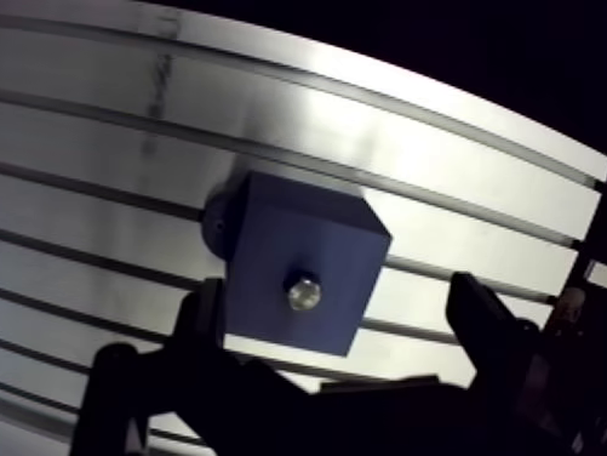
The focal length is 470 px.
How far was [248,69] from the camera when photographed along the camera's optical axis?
0.881 feet

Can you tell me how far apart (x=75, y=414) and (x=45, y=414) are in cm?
3.2

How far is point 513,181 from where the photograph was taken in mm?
302

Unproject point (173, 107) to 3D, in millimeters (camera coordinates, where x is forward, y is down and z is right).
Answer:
(267, -73, -77)

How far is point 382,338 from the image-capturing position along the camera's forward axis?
0.336 meters

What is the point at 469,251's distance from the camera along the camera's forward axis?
0.317 metres

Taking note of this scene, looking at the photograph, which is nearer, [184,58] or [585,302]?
[184,58]

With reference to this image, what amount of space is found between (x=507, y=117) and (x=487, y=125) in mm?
16

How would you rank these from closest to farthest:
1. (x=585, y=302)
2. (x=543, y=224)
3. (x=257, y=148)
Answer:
(x=257, y=148) < (x=543, y=224) < (x=585, y=302)

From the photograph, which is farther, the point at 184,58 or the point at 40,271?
the point at 40,271

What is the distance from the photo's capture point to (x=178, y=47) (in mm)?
260

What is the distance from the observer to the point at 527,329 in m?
0.127

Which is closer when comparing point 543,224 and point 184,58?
point 184,58

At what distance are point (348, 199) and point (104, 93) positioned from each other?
0.538 ft

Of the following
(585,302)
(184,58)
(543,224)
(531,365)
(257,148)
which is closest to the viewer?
(531,365)

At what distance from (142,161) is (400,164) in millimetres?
163

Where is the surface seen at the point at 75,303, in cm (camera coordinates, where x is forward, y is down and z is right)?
(30.6, 5.5, -16.5)

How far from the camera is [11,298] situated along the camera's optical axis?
0.303 metres

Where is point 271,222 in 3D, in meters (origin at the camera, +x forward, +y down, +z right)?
(0.224, -0.003, -0.015)

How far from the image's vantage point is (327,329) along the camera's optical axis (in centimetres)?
24.6

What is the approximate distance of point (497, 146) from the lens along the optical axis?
0.300 meters

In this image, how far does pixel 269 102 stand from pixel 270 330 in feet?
0.435

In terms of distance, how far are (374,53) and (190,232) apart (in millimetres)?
163
